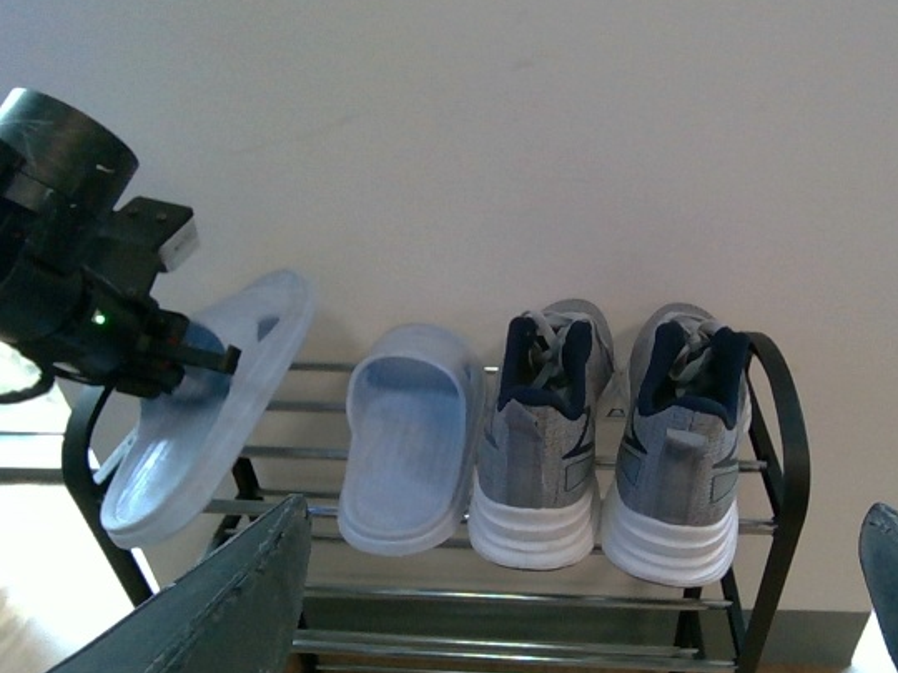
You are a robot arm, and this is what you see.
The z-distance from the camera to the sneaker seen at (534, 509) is 16.0 inches.
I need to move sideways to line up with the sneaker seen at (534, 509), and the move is 0.3 inches left.
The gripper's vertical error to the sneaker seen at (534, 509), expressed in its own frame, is 8.1 inches down.
